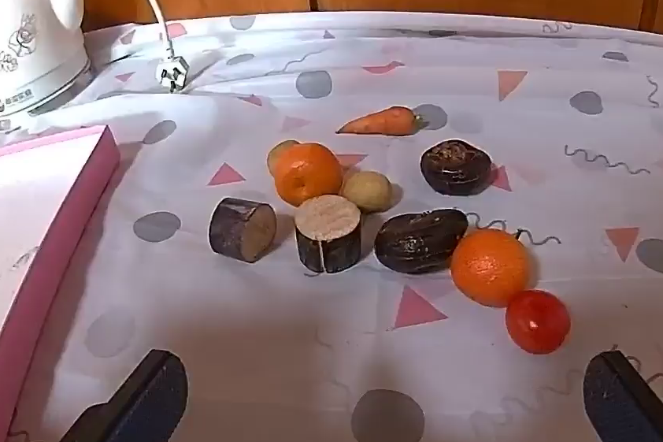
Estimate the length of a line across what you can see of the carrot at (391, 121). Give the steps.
Real size ≈ 5.1 cm
Edge pixels: (351, 121), (420, 121)
Size in pixels = 420 − 351 = 69 px
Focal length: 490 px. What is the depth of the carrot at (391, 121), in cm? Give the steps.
Distance = focal length × real size / size in pixels = 490 × 5.1 / 69 = 36.2 cm
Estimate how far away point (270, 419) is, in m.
0.185
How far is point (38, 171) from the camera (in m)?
0.330
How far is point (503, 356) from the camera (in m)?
0.210
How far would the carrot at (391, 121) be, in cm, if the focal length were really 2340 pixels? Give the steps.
Distance = focal length × real size / size in pixels = 2340 × 5.1 / 69 = 173.0 cm
